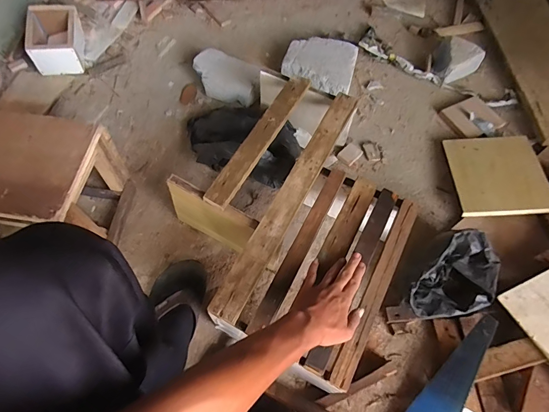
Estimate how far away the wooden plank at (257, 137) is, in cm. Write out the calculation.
Edges: (301, 78), (213, 205)
Real span ≈ 32.5 cm
Span in pixels = √((301 - 213)² + (205 - 78)²) = 155 px
Focal length ≈ 360 px
Depth = focal length × real span / span in pixels = 360 × 32.5 / 155 = 75.5 cm
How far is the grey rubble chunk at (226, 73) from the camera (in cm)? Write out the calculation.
Edges: (192, 64), (258, 92)
Real span ≈ 19.9 cm
Span in pixels = √((258 - 192)² + (92 - 64)²) = 72 px
Depth = focal length × real span / span in pixels = 360 × 19.9 / 72 = 99.5 cm
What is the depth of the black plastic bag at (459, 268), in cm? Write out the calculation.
Edges: (410, 285), (497, 285)
Real span ≈ 17.2 cm
Span in pixels = 497 - 410 = 87 px
Depth = focal length × real span / span in pixels = 360 × 17.2 / 87 = 71.2 cm
